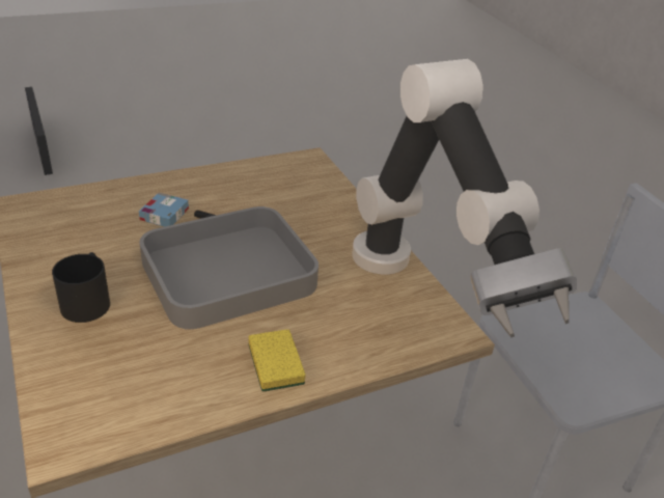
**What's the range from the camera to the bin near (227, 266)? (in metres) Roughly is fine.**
1.4 m

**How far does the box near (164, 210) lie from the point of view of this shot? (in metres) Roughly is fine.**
1.5 m

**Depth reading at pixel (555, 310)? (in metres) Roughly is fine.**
2.0 m

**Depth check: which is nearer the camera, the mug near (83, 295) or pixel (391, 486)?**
the mug near (83, 295)

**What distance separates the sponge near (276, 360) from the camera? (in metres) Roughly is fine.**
1.2 m

